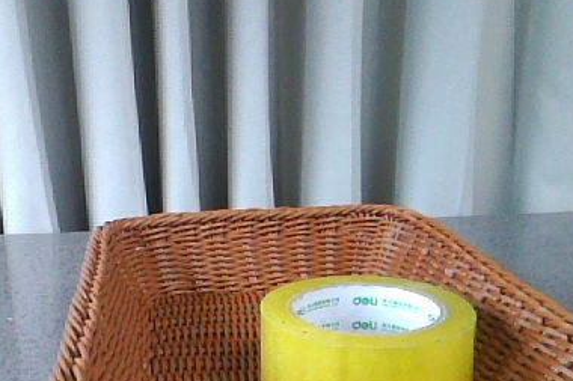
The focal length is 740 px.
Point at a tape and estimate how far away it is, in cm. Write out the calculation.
Location: (362, 350)
Edges: (261, 352), (472, 352)
Apparent span = 472 - 261 = 211 px
Actual span ≈ 10.3 cm
Distance = focal length · actual span / apparent span = 740 · 10.3 / 211 = 36.1 cm
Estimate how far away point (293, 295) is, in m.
0.402
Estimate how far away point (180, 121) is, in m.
0.734
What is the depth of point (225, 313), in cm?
50.8
